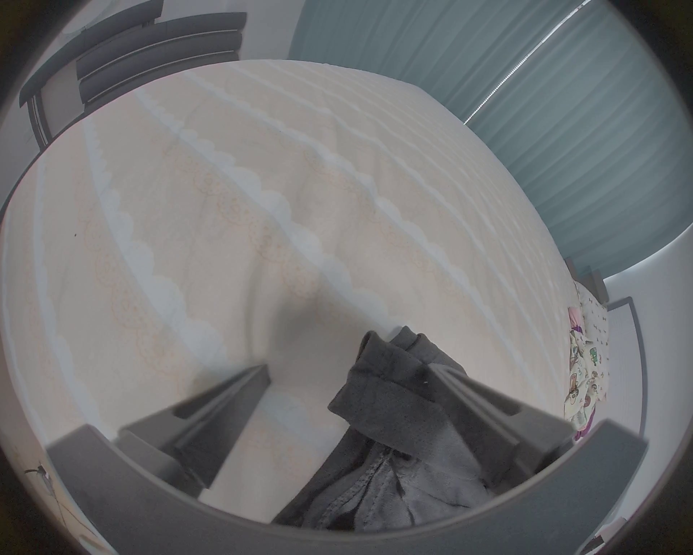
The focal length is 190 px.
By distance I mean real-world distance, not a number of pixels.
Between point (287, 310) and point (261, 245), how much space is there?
0.039m

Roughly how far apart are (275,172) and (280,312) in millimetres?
98

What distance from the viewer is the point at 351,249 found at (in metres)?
0.119

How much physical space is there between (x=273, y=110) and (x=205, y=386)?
0.818 ft

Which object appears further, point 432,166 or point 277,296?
point 432,166

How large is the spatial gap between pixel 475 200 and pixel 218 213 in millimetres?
329

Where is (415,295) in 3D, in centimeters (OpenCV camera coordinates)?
(5.0, 1.2, 12.8)

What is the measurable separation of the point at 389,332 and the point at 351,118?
25.7 centimetres

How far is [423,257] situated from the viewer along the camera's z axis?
14.5 cm

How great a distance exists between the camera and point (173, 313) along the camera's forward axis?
2.69 inches

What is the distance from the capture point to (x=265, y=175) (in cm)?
11.4

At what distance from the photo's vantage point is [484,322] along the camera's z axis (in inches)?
5.97

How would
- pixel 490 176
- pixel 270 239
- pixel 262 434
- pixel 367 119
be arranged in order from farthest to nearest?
pixel 490 176, pixel 367 119, pixel 270 239, pixel 262 434

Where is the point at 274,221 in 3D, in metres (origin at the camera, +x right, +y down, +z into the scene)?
(-0.042, -0.034, 0.105)

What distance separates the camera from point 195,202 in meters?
0.089

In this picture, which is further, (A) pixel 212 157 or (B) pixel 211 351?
(A) pixel 212 157

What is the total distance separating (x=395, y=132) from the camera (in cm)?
22.6

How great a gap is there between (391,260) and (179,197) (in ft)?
0.475

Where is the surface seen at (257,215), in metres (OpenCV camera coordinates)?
(-0.052, -0.037, 0.102)

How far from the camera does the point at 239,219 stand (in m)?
0.096

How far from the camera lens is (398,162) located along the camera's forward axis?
186 millimetres

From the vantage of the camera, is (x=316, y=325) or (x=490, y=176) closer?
(x=316, y=325)

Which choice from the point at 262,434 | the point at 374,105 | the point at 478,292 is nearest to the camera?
the point at 262,434
